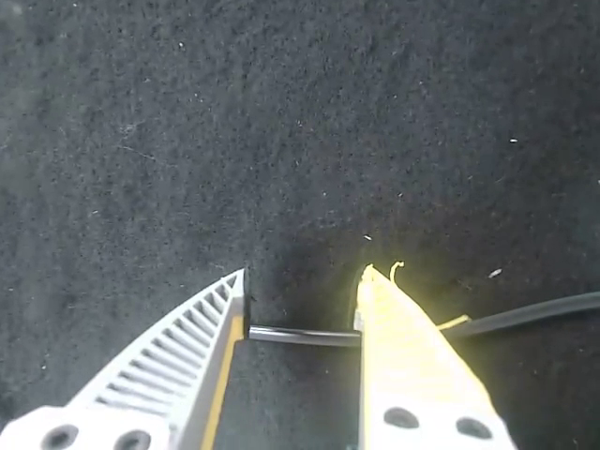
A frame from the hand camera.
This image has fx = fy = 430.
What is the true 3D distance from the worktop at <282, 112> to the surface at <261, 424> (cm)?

Around 10.1 cm.

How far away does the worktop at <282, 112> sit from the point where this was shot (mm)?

Roughly 145 mm from the viewpoint.

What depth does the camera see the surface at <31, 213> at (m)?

The camera is 0.157 m from the surface at <31, 213>.

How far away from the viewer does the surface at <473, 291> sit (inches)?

About 5.1 in from the camera.

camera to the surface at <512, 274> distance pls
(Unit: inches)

Roughly 5.0 in from the viewpoint.

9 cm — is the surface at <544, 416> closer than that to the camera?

No.

